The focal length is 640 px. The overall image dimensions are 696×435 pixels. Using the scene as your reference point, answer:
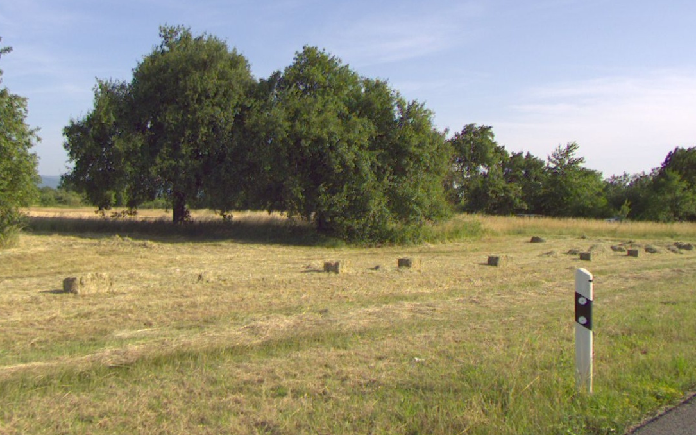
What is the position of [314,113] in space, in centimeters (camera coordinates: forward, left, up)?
(3098, 165, 481)

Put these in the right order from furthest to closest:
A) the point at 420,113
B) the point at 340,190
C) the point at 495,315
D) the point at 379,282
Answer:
the point at 420,113
the point at 340,190
the point at 379,282
the point at 495,315

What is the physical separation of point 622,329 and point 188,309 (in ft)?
21.4

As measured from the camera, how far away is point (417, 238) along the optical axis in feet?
117

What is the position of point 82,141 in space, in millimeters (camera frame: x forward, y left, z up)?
(33729, 14790, 4095)

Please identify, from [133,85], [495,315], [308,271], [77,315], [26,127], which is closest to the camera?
[77,315]

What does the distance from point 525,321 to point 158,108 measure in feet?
91.6

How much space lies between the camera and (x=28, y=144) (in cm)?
1821

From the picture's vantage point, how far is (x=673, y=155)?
71684 mm

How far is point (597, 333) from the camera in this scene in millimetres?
9081

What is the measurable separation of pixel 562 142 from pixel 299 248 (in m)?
54.8

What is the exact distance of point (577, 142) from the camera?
7520cm

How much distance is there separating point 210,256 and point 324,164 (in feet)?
38.7

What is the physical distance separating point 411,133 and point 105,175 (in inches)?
678

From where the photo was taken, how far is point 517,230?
5171cm

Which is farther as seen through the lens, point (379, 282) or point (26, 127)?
point (26, 127)

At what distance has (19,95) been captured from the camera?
60.1 ft

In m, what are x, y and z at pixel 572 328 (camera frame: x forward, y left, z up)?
(10.33, -3.32, -1.61)

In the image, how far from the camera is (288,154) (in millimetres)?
36664

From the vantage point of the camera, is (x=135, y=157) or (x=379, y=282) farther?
(x=135, y=157)

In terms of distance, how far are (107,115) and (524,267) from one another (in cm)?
2256

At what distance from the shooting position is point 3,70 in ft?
64.3

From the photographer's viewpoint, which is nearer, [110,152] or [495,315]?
[495,315]
